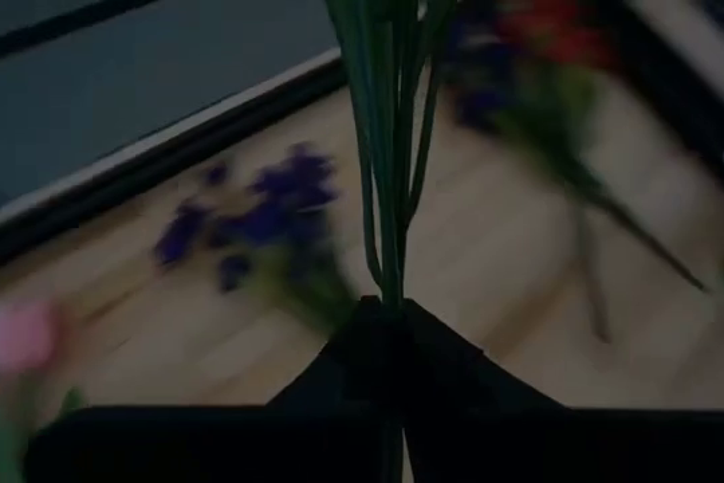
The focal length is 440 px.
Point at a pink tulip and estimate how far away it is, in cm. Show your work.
Pixel: (20, 328)
Opposite edges: (17, 304), (26, 370)
Size in the image = √((26 - 17)² + (370 - 304)²) = 67 px
Physical size ≈ 4.6 cm
Distance = focal length × physical size / size in the image = 440 × 4.6 / 67 = 30.2 cm
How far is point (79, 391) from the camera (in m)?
0.286
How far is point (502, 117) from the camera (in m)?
0.405
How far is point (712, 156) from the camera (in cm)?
45.6
